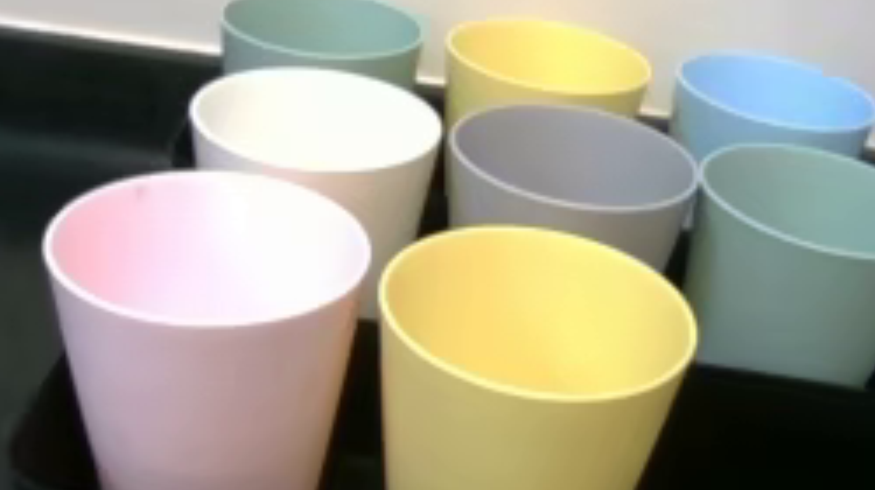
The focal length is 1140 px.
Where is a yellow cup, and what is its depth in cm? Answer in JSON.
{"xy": [537, 355], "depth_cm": 32.4}
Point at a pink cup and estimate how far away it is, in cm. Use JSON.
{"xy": [211, 264], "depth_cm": 31.2}
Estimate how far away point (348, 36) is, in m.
0.465
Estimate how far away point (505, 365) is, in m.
0.326
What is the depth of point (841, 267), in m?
0.344
